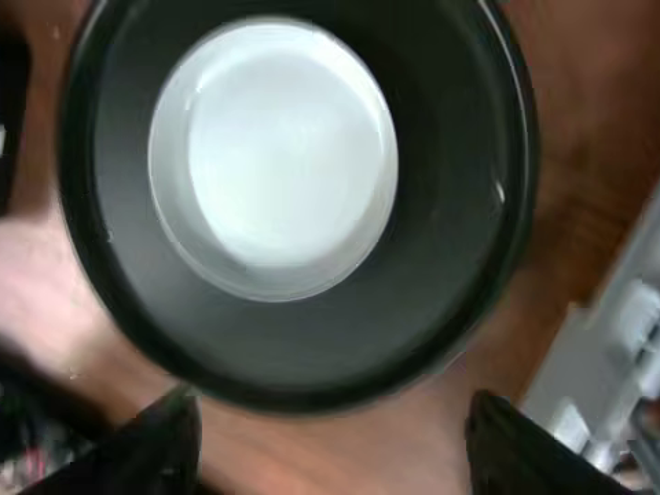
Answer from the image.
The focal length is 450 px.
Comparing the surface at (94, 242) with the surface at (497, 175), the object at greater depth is the surface at (94, 242).
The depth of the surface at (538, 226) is 28.7cm.
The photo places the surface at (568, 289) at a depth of 28.7cm.
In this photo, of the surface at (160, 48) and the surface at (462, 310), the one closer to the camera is the surface at (462, 310).
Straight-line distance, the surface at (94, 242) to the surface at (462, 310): 31.0cm.
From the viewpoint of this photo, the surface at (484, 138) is 28.7cm away.
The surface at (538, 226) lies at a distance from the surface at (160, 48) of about 30.9cm.
